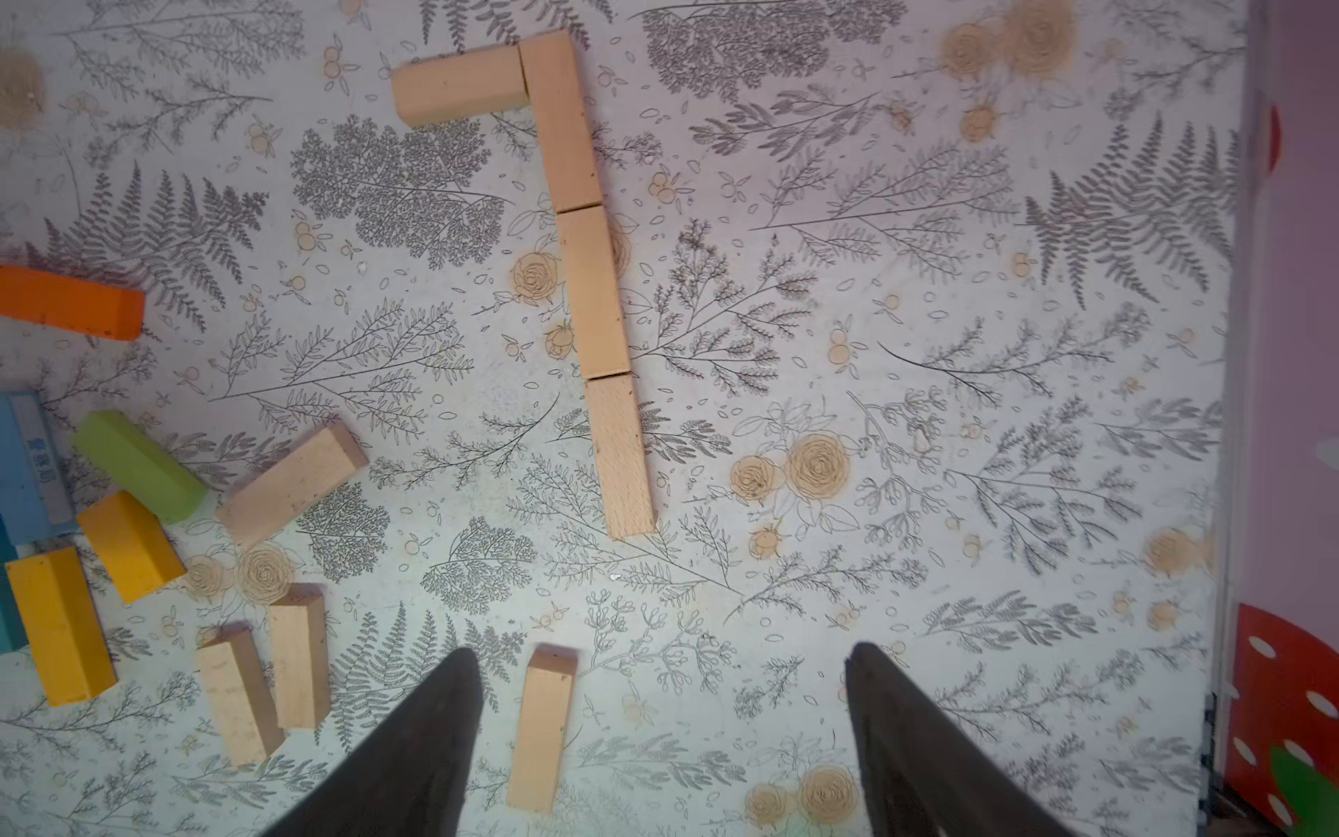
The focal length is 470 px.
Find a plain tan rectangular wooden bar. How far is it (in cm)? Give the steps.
Position in the image: (328, 457)
Edge pixels: (228, 532), (354, 440)
Size in the image = sqrt((354 - 228)^2 + (532 - 440)^2) = 156 px
Physical size ≈ 9.4 cm
Distance = focal length * physical size / size in the image = 470 * 9.4 / 156 = 28.3 cm
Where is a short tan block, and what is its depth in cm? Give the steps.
Position in the image: (476, 82)
Edge pixels: (394, 98), (522, 74)
Size in the image = sqrt((522 - 394)^2 + (98 - 74)^2) = 130 px
Physical size ≈ 7.5 cm
Distance = focal length * physical size / size in the image = 470 * 7.5 / 130 = 27.1 cm
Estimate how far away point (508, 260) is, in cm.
28.9
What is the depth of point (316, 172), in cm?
28.6
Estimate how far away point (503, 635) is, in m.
0.308
